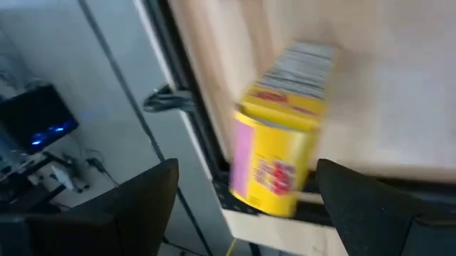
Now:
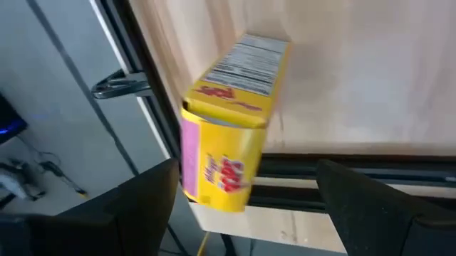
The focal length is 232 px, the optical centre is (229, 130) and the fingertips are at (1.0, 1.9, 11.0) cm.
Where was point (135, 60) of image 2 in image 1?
[181, 77]
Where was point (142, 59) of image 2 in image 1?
[188, 76]
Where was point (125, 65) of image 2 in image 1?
[173, 81]
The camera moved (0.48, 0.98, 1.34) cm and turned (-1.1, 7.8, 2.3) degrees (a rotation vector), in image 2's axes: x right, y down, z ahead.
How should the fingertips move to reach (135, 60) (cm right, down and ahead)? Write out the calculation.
In image 1: (181, 77)
Lens distortion: small
With the camera's turn undone = (181, 77) rotated by (1.1, -7.8, -2.3) degrees = (144, 73)
Shift in y = 73 − 60 = 13 px
Pixels from centre = 73 − 130 = -57 px
Depth = (focal length × move down − pixels from centre × move ahead) ÷ shift = (232 × 0.98 − (-57) × 1.34) ÷ 13 = (227.36 − (-76.38)) ÷ 13 = 303.74 ÷ 13 = 23.4 cm
Right of the camera = (x − centre x) × depth ÷ focal length = (135 − 229) × 23.4 ÷ 232 = -9.5 cm
Down from the camera = (y − centre y) × depth ÷ focal length = (60 − 130) × 23.4 ÷ 232 = -7.1 cm
From the fingertips = (right, down, depth) − fingertips = (-9.5, -7.1, 23.4) − (1.0, 1.9, 11.0) = (-10.5, -9.0, 12.4) cm
Would closing now pinch that exact spot? no
